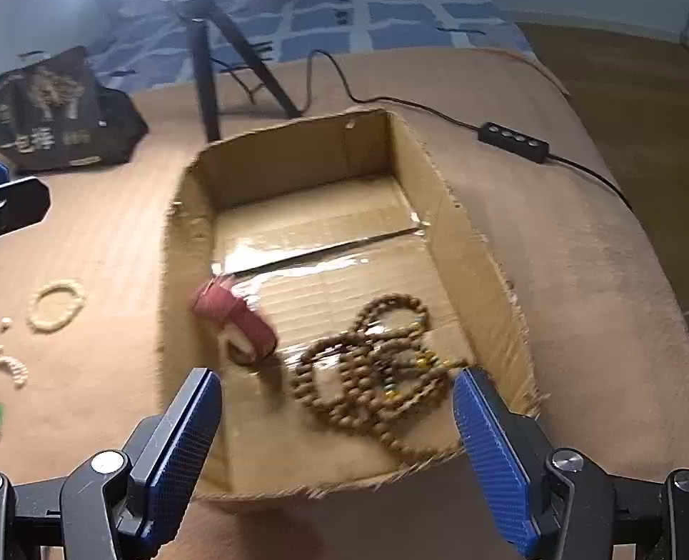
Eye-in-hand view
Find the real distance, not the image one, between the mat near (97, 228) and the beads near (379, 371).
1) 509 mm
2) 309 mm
2)

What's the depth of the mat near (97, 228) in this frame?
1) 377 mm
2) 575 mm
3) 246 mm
1)

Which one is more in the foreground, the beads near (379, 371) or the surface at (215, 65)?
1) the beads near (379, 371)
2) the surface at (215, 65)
1)

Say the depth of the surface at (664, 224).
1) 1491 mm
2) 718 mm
2)

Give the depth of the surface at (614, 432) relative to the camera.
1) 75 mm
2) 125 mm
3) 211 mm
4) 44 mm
3)

